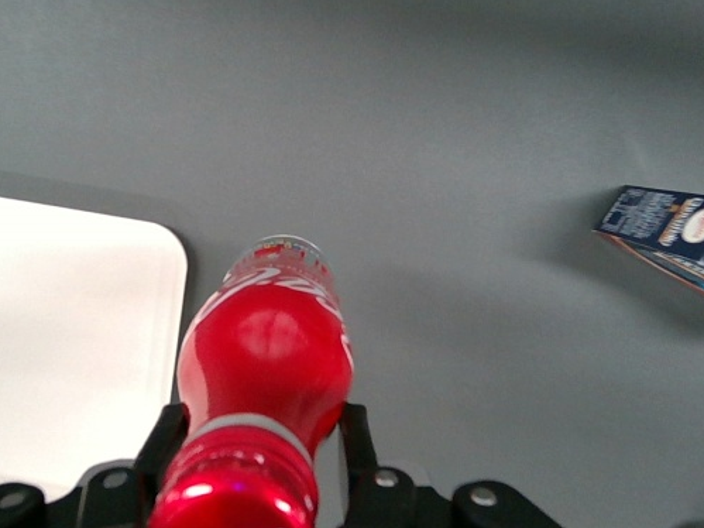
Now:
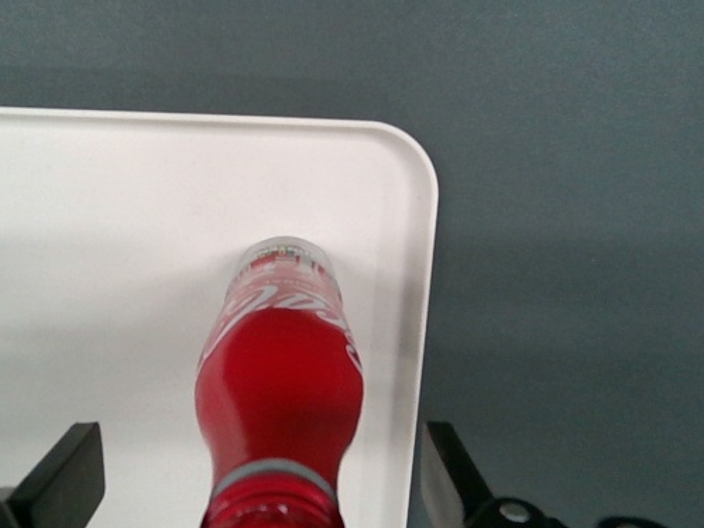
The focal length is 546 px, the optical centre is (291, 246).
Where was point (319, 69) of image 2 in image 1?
[128, 188]
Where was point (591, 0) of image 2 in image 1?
[292, 168]
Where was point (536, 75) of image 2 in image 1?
[257, 207]
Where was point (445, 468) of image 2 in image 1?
on the gripper
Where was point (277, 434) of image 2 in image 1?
moved
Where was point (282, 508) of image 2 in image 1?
moved
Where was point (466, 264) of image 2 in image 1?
hidden
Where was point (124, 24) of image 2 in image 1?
[18, 149]
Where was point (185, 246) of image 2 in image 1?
[41, 280]
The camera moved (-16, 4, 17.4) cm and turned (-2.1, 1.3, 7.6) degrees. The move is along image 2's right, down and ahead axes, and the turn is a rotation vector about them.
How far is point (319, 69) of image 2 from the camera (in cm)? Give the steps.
Same point in image 1: (128, 188)
Lens distortion: small
Without the rotation = (128, 188) rotated by (2.1, -1.3, -7.6) degrees = (106, 190)
Disparity in x = 106 - 319 = -213 px
Pixels from centre = 106 - 291 = -185 px
Depth = (focal length · move right - pixels from centre · move ahead) / disparity = (546 · (-16) - (-185) · 17.4) / (-213) = (-8736 - (-3219)) / (-213) = -5517 / (-213) = 25.9 cm
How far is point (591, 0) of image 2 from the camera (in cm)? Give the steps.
Same point in image 1: (292, 168)
Lens distortion: small
Without the rotation = (292, 168) rotated by (2.1, -1.3, -7.6) degrees = (268, 149)
Disparity in x = 268 - 591 = -323 px
Pixels from centre = 268 - 291 = -23 px
Depth = (focal length · move right - pixels from centre · move ahead) / disparity = (546 · (-16) - (-23) · 17.4) / (-323) = (-8736 - (-400.2)) / (-323) = -8335.8 / (-323) = 25.8 cm
